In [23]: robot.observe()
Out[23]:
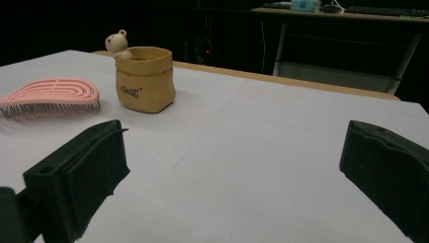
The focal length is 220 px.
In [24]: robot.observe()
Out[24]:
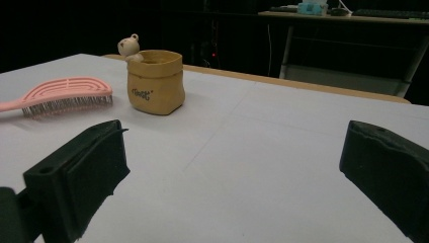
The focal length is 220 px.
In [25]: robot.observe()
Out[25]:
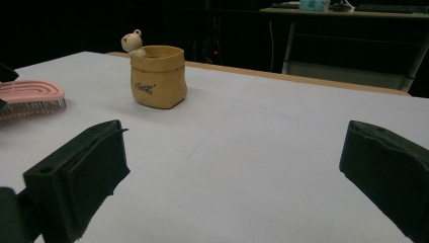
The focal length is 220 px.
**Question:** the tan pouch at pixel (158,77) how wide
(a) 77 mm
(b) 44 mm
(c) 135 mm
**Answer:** (a)

